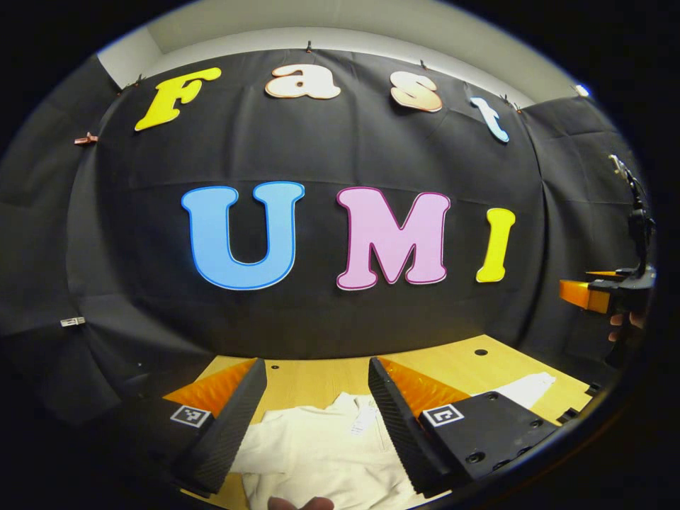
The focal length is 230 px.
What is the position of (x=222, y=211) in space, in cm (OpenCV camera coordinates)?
(-30.3, -13.2, 52.2)

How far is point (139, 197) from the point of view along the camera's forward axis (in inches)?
18.36

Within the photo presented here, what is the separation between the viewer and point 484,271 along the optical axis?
676 millimetres

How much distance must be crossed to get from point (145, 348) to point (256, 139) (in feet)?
2.822

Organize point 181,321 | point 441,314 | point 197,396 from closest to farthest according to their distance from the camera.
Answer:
1. point 197,396
2. point 181,321
3. point 441,314

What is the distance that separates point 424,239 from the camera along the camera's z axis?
2.024ft

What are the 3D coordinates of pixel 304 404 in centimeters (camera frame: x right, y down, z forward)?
(-7.9, 43.9, 46.4)

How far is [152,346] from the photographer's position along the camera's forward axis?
0.521m

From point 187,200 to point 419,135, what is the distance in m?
0.725

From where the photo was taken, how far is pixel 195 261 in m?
0.527

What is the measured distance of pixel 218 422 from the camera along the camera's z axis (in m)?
0.056

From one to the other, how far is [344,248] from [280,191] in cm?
23.6

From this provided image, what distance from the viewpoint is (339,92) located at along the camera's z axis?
1.807 ft

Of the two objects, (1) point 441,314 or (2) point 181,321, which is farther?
(1) point 441,314

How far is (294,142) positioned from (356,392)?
799 millimetres

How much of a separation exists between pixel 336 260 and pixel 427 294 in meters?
0.317

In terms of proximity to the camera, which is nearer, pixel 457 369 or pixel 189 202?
pixel 189 202

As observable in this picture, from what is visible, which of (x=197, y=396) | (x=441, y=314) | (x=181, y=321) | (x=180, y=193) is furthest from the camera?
(x=441, y=314)

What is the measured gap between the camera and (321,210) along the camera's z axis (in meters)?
0.572

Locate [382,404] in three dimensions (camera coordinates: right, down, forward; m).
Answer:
(0.027, 0.096, 0.103)

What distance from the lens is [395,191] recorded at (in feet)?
1.939

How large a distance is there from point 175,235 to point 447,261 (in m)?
0.806

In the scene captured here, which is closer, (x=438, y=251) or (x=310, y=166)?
(x=310, y=166)
